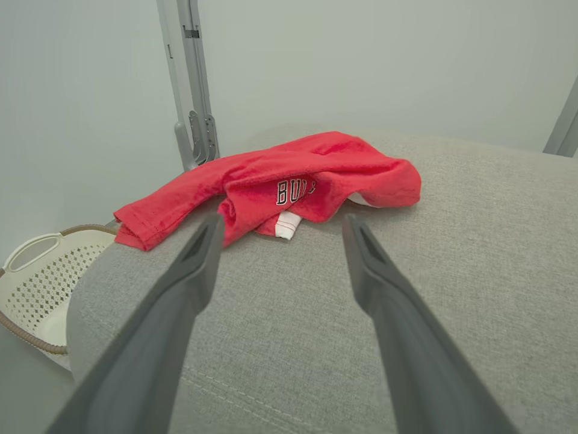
(1) Depth of the garment at (280, 175) from the viewer (cm)? A rough figure will do. Tell me briefly.
Solution: Looks like 28 centimetres.
(2) How far off is the point at (343, 81) from whoever took this picture (cm)? A rough figure will do. Tell me briefly.
Solution: Around 80 centimetres.
(3) How far is the point at (384, 282) from me, looking through this camera (cm)? A rough figure will do. Tell me briefly.
Solution: About 8 centimetres.
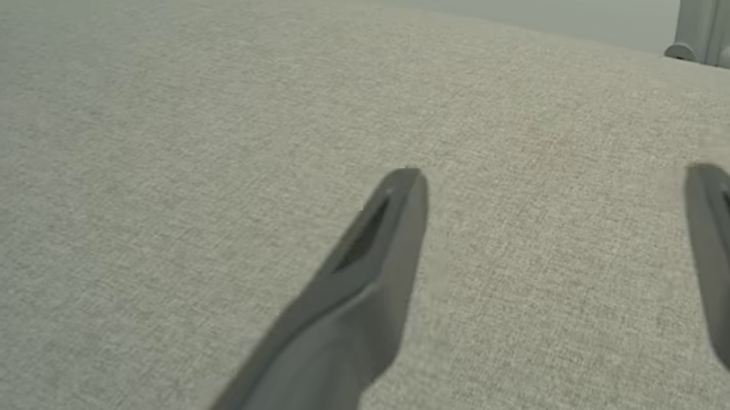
(4) Depth of the point at (464, 197) from the viewer (cm)? A rough figure will do. Tell me briefly.
Solution: Looks like 28 centimetres.
(5) How far off is the point at (17, 101) from whoever took this picture (cm)? A rough figure will do. Tell me briefly.
Solution: Around 39 centimetres.
(6) How far is the point at (659, 163) from me, looking through this camera (cm)? A rough figure will do. Tell me briefly.
Solution: About 29 centimetres.
